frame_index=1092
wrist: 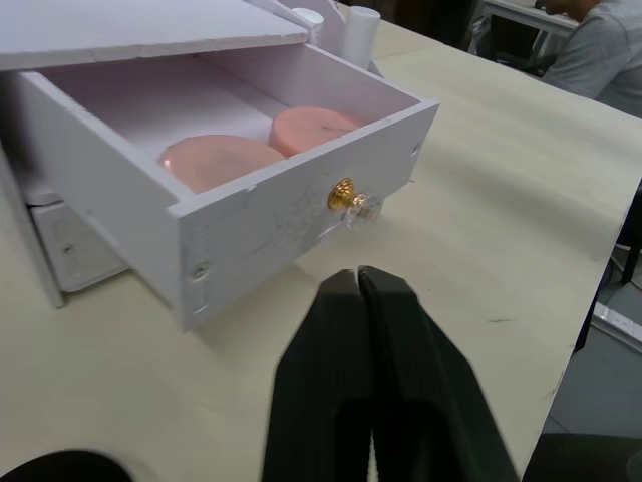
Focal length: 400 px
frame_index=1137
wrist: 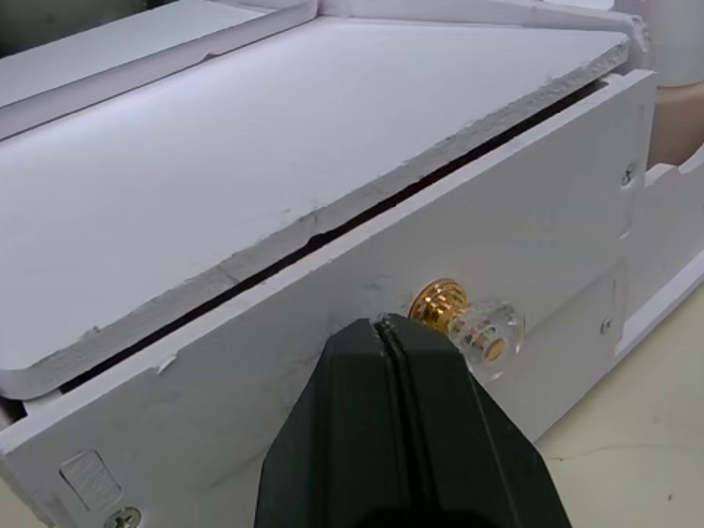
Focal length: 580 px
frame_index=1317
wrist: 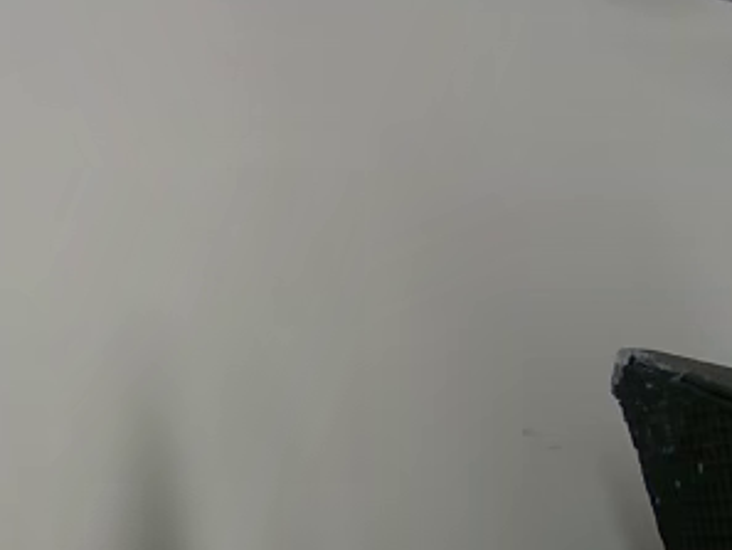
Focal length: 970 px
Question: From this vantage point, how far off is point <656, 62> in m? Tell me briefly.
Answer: 0.205 meters or so.

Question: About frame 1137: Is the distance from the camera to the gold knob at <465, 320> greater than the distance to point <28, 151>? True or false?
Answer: False

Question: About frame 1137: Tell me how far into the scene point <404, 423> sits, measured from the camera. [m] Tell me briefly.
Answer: 0.070 meters, roughly.

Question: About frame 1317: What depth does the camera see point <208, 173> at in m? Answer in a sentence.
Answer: The depth is 0.192 meters.

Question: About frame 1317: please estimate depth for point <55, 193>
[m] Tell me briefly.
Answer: 0.190 meters, roughly.

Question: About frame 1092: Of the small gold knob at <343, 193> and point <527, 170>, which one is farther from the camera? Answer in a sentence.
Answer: Point <527, 170> is further away.

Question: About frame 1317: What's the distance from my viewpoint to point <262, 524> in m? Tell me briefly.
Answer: Somewhere near 0.151 meters.

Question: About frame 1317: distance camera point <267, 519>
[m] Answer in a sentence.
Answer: I'd say 0.152 meters.

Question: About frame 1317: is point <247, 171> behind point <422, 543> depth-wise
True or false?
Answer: True

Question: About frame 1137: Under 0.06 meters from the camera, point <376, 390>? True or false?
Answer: False

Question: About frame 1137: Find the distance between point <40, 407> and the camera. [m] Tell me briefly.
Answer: Roughly 0.077 meters.

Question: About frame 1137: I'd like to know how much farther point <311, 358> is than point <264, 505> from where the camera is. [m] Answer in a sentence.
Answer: Point <311, 358> sits 0.036 meters further back.

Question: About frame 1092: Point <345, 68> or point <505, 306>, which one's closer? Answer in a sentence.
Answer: It looks like point <345, 68> is nearer.

